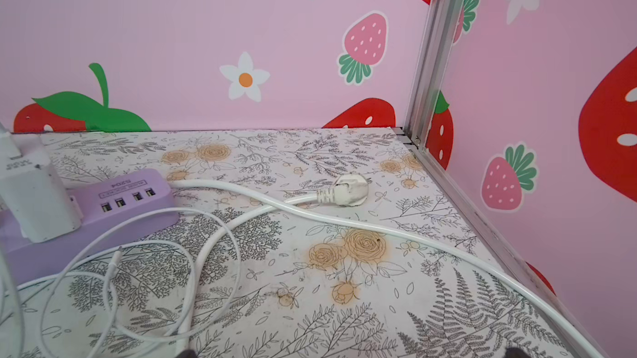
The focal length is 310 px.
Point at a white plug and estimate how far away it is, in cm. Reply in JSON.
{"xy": [349, 193], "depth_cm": 31.2}
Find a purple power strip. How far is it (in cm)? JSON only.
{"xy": [117, 193], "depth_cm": 25.9}
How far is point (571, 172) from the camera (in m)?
0.29
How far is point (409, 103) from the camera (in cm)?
51.7
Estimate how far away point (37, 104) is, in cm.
38.2
